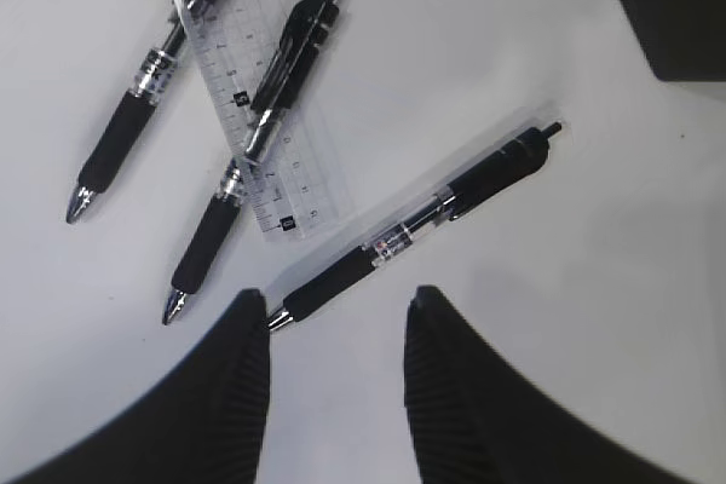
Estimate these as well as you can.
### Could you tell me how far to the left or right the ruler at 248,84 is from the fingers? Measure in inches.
left by 1.2 inches

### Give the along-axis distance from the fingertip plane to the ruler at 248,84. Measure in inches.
4.6 inches

